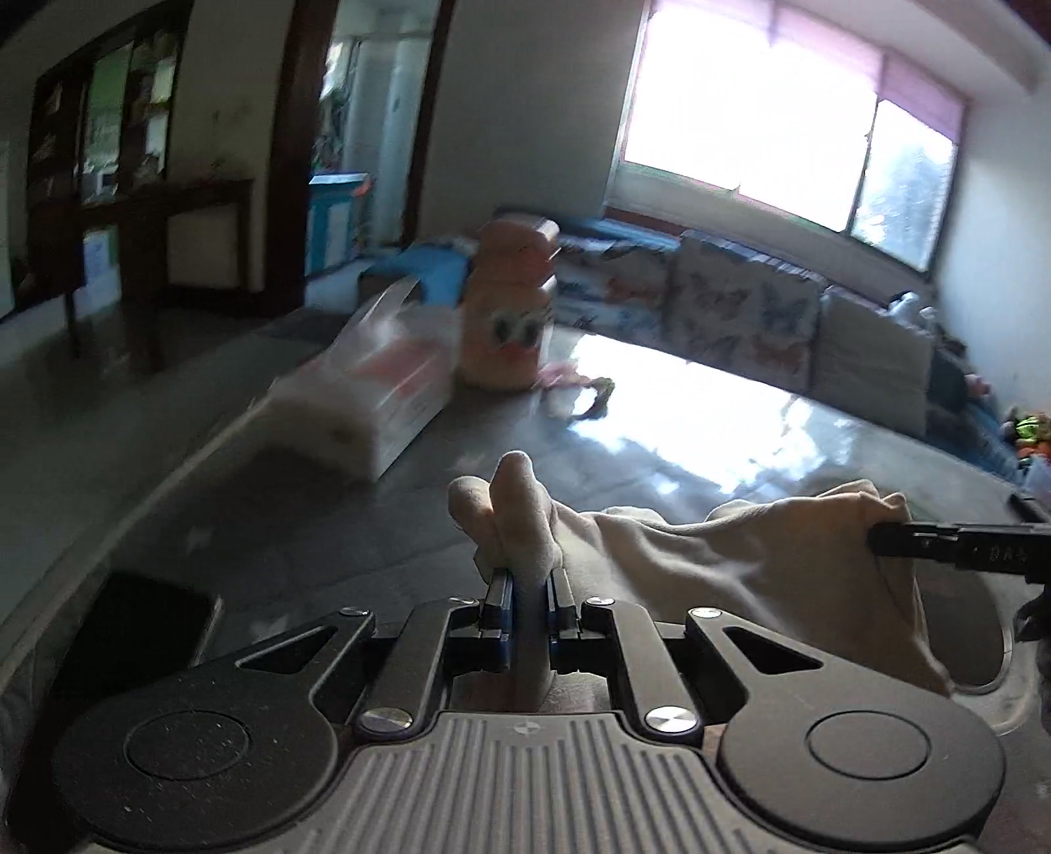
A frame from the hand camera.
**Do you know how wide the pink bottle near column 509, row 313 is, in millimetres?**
78 mm

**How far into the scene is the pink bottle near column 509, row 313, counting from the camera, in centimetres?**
40.1 cm

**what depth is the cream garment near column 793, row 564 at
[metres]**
0.239 m

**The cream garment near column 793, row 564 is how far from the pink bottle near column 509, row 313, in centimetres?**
29.4 cm

